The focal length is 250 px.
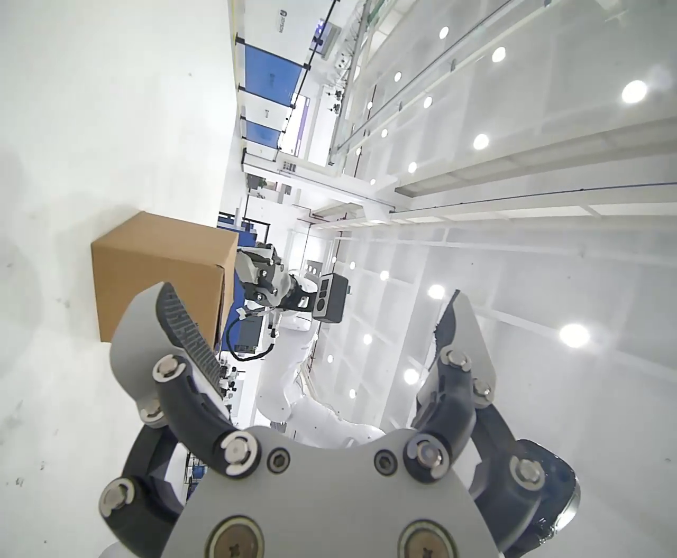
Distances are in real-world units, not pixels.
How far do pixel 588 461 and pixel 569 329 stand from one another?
2.755m

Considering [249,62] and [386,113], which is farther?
[386,113]

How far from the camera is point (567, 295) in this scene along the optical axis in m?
5.599

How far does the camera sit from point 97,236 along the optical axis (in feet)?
0.510

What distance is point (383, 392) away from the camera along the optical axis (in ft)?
27.448

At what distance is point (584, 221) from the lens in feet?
16.033

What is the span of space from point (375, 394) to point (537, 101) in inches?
336.37

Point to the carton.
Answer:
[159,276]

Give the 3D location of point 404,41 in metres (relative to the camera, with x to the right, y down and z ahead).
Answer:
(1.934, -6.270, 6.088)

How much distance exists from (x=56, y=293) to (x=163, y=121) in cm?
17.8

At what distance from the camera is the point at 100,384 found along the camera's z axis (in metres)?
0.190

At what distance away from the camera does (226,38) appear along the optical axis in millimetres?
357

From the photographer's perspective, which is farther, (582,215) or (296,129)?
(296,129)

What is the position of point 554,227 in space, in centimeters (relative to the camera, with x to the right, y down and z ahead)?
(515.1, -134.7, 553.2)

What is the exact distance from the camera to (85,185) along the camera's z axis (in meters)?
0.133

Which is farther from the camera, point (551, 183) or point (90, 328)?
point (551, 183)

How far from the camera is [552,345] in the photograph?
5784mm

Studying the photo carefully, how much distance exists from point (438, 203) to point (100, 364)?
8165 mm
